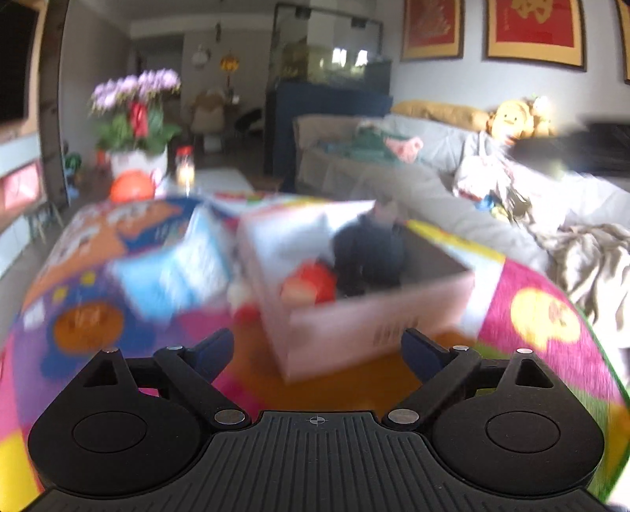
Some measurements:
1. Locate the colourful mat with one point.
[543, 315]
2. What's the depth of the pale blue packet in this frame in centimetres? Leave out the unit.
25.0
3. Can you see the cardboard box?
yes
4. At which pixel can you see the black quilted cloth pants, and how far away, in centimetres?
black quilted cloth pants not found
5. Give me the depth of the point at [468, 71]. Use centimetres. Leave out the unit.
141.9
